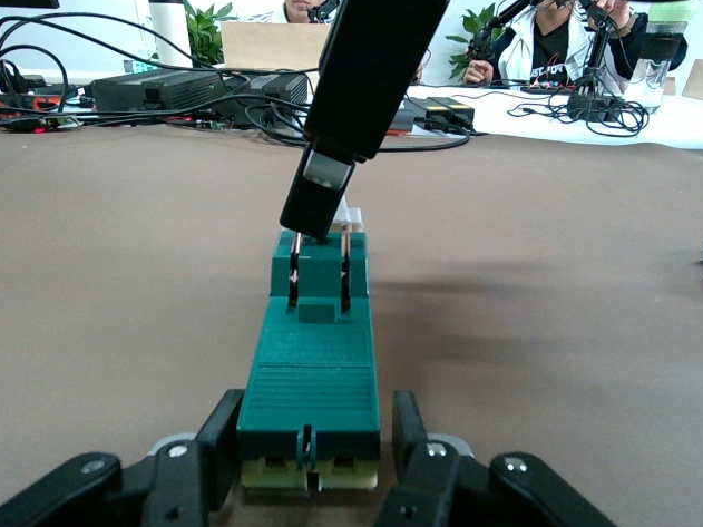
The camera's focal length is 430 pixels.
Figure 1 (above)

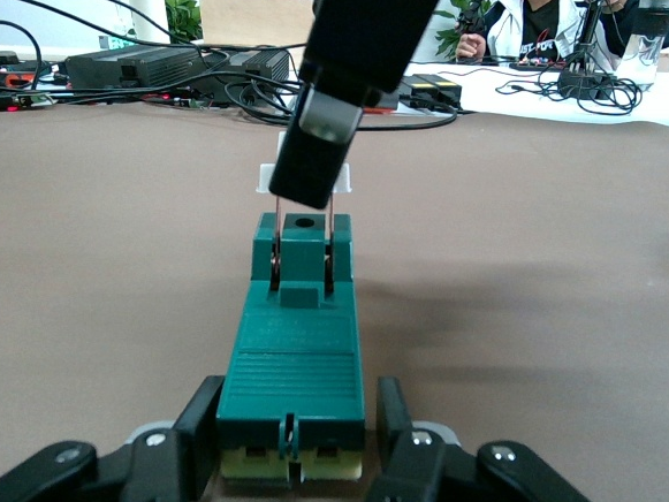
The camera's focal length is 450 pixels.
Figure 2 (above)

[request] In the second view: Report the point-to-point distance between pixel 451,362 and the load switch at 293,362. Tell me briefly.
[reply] Just about 8.0 centimeters.
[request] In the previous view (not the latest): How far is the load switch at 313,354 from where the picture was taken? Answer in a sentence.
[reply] I'd say 15.4 centimeters.
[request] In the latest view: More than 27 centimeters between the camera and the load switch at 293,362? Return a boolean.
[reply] false
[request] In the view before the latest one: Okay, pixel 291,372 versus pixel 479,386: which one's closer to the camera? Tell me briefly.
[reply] pixel 291,372
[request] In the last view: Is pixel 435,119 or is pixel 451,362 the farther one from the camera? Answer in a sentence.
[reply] My answer is pixel 435,119.
